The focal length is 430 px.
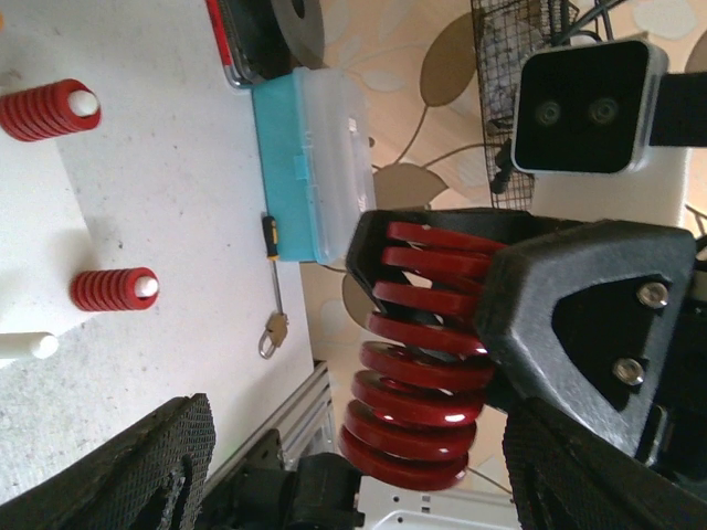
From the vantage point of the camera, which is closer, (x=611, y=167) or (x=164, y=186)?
(x=611, y=167)

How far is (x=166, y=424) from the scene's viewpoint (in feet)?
0.248

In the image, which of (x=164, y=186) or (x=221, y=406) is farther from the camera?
(x=221, y=406)

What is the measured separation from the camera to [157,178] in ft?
1.354

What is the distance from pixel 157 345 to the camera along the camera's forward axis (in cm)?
39.7

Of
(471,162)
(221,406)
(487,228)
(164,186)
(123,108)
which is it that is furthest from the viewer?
(471,162)

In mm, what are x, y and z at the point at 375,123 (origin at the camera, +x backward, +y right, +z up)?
(-708, 24, 242)

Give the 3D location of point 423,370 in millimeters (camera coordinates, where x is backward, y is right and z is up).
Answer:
(-84, 12, -19)

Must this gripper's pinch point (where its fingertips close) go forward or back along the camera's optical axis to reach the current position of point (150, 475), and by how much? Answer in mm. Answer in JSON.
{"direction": "back", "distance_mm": 25}

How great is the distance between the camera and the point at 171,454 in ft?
0.252

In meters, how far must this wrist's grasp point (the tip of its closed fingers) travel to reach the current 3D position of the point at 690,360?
0.085

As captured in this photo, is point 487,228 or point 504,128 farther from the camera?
point 504,128

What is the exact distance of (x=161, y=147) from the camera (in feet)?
1.381

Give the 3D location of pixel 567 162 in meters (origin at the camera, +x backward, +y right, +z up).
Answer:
(-0.135, 0.065, 0.034)

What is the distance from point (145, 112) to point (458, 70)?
1.498 feet

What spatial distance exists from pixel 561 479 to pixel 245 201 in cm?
54.1

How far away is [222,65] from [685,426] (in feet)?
1.899

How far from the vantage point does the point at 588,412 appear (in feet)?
0.279

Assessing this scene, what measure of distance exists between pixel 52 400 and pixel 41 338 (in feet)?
0.355

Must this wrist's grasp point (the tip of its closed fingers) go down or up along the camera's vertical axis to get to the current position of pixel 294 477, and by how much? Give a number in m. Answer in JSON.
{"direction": "down", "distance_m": 0.169}

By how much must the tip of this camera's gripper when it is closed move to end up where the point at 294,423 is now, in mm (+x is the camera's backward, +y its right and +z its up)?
(-532, -97, -190)

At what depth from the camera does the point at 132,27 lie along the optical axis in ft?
1.293

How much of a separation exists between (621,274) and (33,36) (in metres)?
0.397

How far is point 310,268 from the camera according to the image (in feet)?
2.519

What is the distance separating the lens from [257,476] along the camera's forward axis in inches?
17.42

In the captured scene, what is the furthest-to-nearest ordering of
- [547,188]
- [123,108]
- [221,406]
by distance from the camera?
[221,406], [123,108], [547,188]

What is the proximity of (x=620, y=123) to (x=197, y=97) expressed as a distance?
0.467 meters
